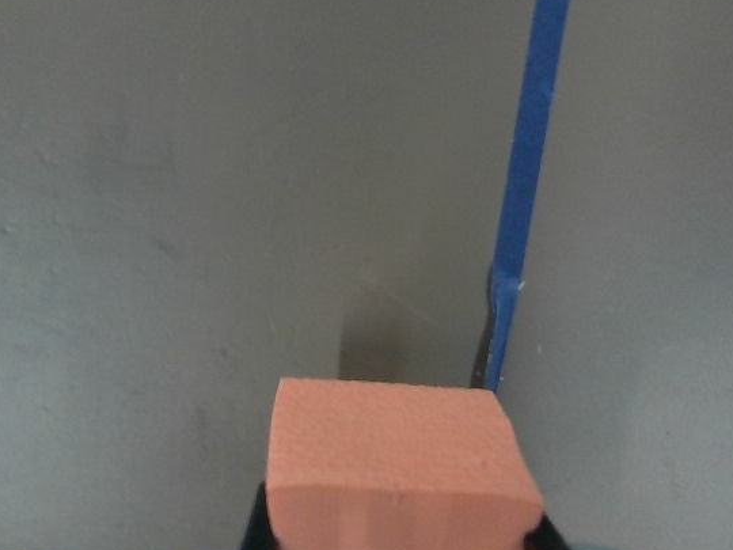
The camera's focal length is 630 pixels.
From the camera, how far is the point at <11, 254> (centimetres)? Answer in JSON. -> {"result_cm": 19.0}
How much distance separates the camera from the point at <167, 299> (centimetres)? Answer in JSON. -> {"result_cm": 19.6}
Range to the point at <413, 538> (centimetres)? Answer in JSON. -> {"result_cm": 12.8}
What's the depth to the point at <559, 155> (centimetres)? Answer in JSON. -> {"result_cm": 19.8}
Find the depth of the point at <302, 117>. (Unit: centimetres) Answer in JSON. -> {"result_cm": 19.0}
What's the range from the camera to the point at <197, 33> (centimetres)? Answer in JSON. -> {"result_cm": 18.4}
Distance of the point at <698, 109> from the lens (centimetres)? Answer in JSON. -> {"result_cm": 19.8}
